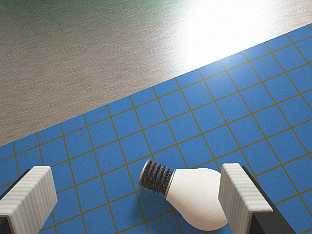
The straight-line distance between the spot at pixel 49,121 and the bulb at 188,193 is seventeen centimetres.
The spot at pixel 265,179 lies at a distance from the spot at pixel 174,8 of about twenty-two centimetres.
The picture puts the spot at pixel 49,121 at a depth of twenty-three centimetres.
